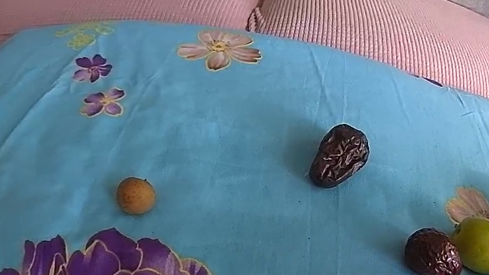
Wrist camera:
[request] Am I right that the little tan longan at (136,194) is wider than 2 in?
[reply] nope
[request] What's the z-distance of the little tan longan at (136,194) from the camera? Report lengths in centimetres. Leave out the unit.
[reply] 21.8
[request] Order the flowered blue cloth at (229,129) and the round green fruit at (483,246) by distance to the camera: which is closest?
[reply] round green fruit
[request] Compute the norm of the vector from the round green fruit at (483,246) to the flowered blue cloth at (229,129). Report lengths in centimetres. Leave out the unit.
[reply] 21.7
